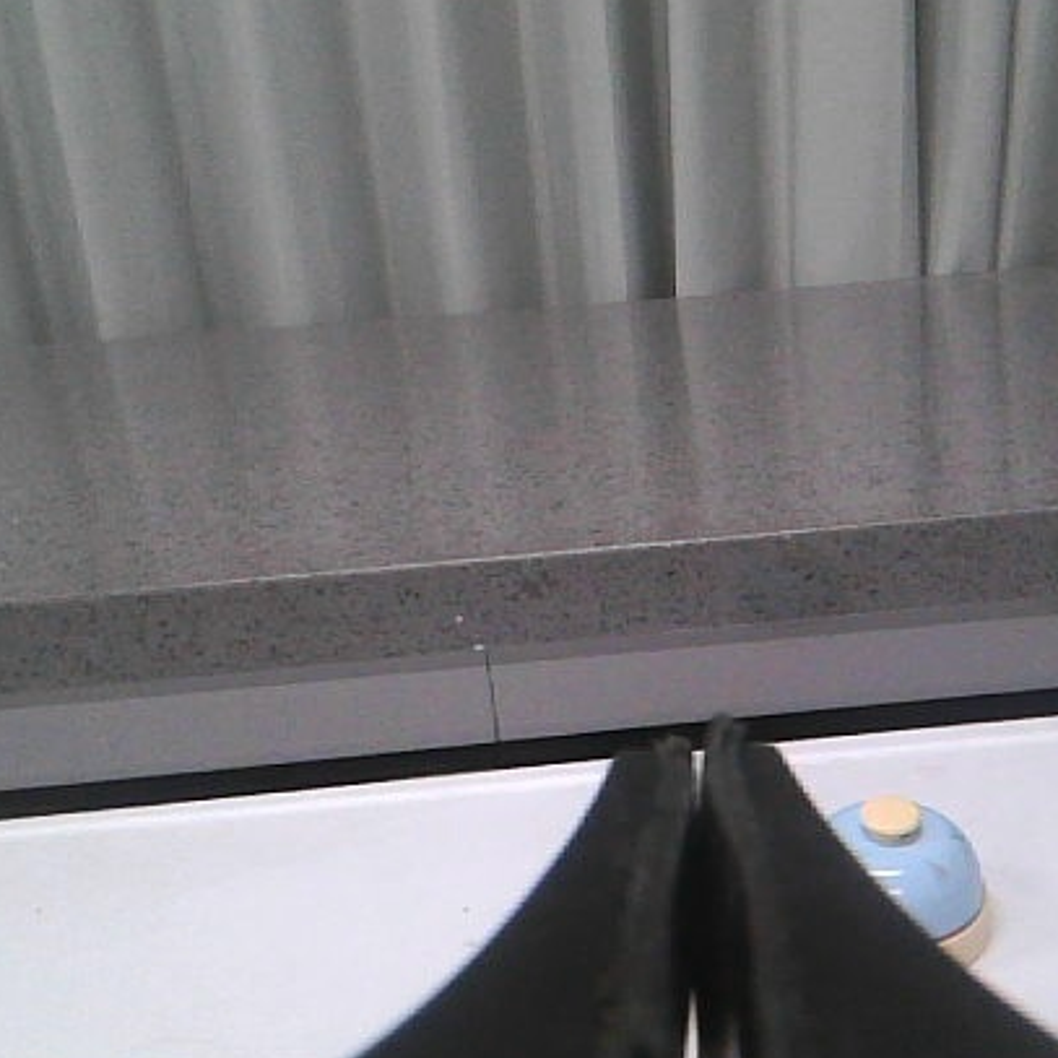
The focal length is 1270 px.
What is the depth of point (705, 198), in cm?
111.1
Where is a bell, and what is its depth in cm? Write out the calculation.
Pixel: (918, 874)
Edge pixels: (863, 801), (981, 918)
Span in the image = √((981 - 863)² + (918 - 801)²) = 166 px
True span ≈ 5.1 cm
Distance = focal length · true span / span in the image = 1270 · 5.1 / 166 = 39.0 cm
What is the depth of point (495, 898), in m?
0.46
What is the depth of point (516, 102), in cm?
110.6
